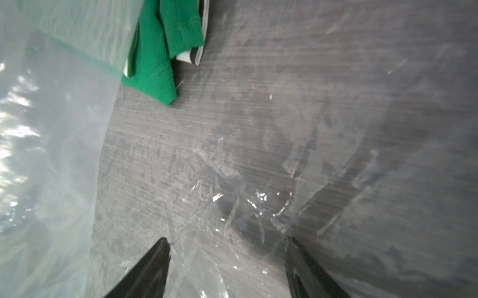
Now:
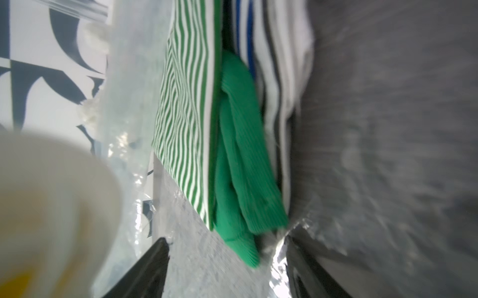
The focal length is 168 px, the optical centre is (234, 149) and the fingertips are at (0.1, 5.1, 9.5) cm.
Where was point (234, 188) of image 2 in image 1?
[161, 16]
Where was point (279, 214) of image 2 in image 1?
[199, 33]
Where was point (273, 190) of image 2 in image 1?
[196, 12]
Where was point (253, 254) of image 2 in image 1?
[171, 89]
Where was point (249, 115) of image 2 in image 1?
out of view
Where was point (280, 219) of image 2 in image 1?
[199, 37]
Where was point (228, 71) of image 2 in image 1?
out of view
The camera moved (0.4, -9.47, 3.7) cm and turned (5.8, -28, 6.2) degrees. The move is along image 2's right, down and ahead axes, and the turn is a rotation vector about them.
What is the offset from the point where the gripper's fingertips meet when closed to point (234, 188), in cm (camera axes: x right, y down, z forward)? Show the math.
Same point in image 1: (161, 16)
Lens distortion: small
Corrected for the turn = (161, 16) rotated by (-5.8, 28, -6.2) degrees = (238, 55)
Shift in y = 55 − 188 = -133 px
Pixels from centre = 55 − 149 = -94 px
Depth = (focal length × move down − pixels from centre × move ahead) / shift = (168 × (-9.47) − (-94) × 3.7) / (-133) = (-1590.96 − (-347.8)) / (-133) = -1243.16 / (-133) = 9.3 cm
Right of the camera ≈ 0.0 cm
Down from the camera ≈ 2.0 cm
From the fingertips = (right, down, depth) − fingertips = (0.0, 2.0, 9.3) − (0.1, 5.1, 9.5) = (-0.1, -3.1, -0.2) cm
Between the fingers? no
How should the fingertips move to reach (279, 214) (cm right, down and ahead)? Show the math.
Same point in image 1: (199, 33)
Lens distortion: small, but non-square pixels can throw off triangulation
Depth ≈ 8.7 cm
Right of the camera ≈ 2.4 cm
Down from the camera ≈ 3.1 cm
From the fingertips = (right, down, depth) − fingertips = (2.4, 3.1, 8.7) − (0.1, 5.1, 9.5) = (2.3, -2.0, -0.8) cm
Between the fingers? no
